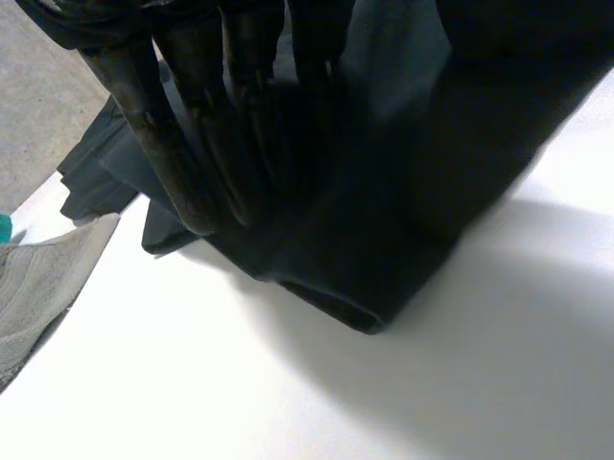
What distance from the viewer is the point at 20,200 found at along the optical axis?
2.027ft

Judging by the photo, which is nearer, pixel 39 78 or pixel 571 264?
pixel 571 264

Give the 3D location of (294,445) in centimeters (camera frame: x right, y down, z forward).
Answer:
(-0.4, 6.7, 11.8)

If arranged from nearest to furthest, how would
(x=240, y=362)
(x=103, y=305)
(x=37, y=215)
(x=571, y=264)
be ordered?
(x=571, y=264) → (x=240, y=362) → (x=103, y=305) → (x=37, y=215)

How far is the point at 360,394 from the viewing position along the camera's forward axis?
12.0 centimetres

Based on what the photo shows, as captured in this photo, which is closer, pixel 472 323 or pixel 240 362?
pixel 472 323

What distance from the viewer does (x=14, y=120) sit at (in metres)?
0.591

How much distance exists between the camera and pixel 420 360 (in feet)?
0.388

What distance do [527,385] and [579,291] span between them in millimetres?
34

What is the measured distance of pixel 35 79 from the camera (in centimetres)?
59.5

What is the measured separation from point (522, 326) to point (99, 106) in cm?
74.0

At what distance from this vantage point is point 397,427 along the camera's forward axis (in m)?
0.109

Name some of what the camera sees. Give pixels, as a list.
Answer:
- dark cloth (383, 239)

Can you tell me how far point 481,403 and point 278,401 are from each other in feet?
0.213

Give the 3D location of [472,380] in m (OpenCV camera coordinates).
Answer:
(0.048, 0.043, 0.108)

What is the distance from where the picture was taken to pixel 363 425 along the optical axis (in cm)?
11.1

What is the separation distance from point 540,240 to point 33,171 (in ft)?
2.412

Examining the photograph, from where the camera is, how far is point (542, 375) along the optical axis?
102mm
